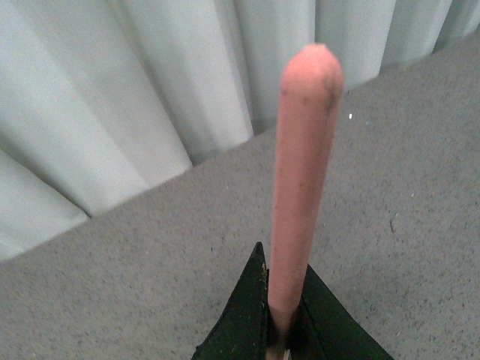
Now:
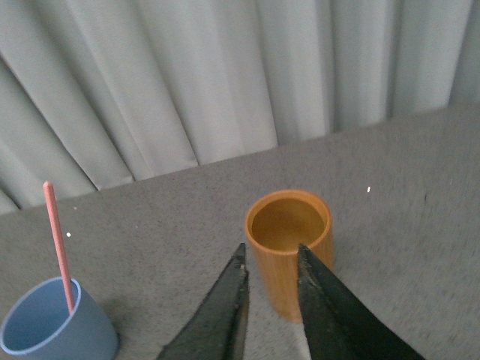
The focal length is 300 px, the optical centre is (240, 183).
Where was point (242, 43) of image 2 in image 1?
[98, 48]
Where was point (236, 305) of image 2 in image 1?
on the gripper
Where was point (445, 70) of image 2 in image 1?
[377, 34]
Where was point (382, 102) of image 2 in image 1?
hidden
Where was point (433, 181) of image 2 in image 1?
[394, 197]
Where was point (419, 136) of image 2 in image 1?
[360, 126]
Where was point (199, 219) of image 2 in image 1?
[114, 321]
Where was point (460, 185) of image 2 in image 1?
[423, 199]
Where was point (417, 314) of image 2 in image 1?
out of view
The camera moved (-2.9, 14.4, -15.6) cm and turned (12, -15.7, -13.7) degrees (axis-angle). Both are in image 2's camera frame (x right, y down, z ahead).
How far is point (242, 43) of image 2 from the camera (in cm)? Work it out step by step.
Match in image 1: (98, 48)
Lens distortion: small
Corrected for the turn = (98, 48) rotated by (-12, 15.7, 13.7) degrees = (218, 108)
Shift in y = 108 - 43 = 65 px
Pixels from centre = 108 - 183 = -75 px
Depth = (focal length * move down - pixels from centre * move ahead) / shift = (300 * 14.4 - (-75) * (-15.6)) / 65 = (4320 - 1170) / 65 = 3150 / 65 = 48.5 cm
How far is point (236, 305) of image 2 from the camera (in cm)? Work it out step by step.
Match in image 1: it moves with the camera, so can't triangulate
Depth ≈ 7.2 cm
